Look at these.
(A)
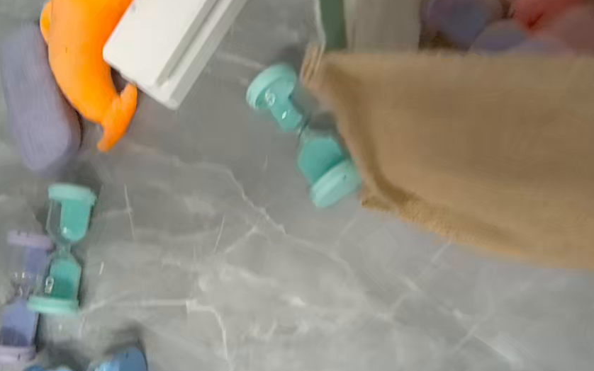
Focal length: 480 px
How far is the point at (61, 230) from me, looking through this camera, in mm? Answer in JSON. {"result_mm": 388}
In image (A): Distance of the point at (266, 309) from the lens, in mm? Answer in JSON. {"result_mm": 368}
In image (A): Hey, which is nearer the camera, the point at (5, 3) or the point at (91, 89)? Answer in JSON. {"result": "point at (91, 89)"}
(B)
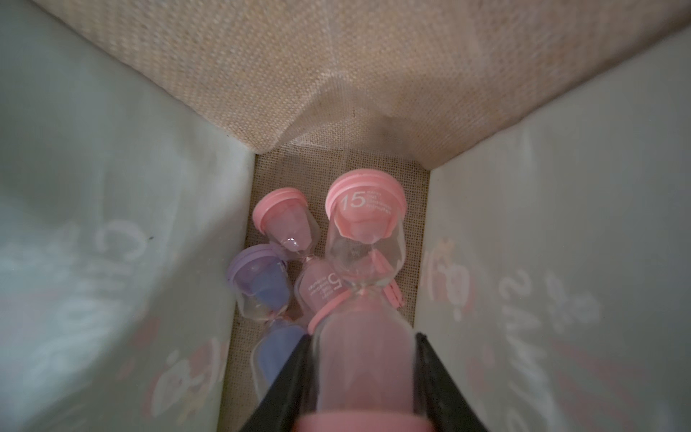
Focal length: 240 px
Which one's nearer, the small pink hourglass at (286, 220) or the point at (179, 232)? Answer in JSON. {"result": "point at (179, 232)"}
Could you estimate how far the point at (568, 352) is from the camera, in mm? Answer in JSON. {"result_mm": 78}
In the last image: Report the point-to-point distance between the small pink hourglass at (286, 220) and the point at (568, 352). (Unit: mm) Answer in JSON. {"result_mm": 147}
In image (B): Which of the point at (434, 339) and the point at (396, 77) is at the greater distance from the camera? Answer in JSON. {"result": "point at (434, 339)"}
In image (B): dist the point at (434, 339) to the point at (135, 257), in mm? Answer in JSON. {"result_mm": 177}
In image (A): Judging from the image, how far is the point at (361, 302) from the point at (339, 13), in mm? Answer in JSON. {"result_mm": 233}
